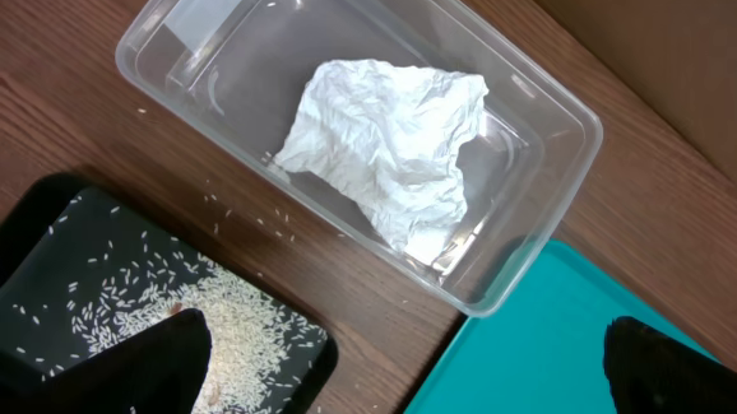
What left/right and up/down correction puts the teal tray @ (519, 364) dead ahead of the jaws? Move 109mm right and 272mm down to align with the teal tray.
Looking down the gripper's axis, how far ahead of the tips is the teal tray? Still 222mm.
